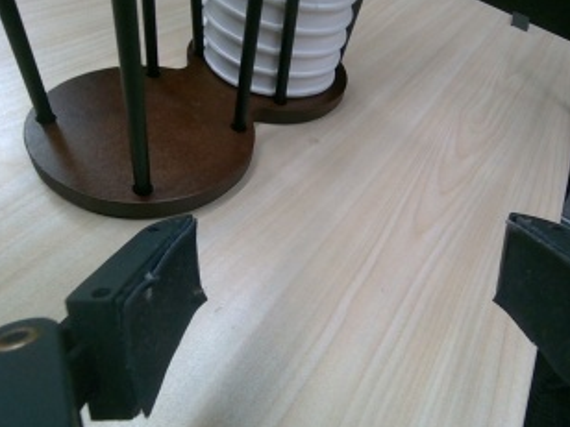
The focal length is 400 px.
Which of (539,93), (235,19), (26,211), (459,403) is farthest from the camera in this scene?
(539,93)

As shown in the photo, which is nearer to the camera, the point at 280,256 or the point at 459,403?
the point at 459,403

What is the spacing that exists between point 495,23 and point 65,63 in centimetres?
43.4

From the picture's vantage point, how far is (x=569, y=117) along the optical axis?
32.9cm

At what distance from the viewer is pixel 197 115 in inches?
8.62

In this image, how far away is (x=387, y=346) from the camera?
6.50 inches

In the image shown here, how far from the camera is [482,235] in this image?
216 millimetres

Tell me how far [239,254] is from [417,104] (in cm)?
18.9

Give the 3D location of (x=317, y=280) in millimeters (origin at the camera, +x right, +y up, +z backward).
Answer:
(15, -30, -180)

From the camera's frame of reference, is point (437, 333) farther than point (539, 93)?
No

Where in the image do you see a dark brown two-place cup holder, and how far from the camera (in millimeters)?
[141,128], 149 millimeters

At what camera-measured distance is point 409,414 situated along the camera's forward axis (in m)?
0.149

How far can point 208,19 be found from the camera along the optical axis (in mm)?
229

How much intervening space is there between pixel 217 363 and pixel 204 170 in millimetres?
89

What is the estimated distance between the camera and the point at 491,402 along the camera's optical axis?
0.514 feet

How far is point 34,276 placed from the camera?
6.27 inches

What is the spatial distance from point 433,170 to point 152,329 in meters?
0.211

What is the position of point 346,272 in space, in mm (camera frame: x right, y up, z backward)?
(29, -27, -185)
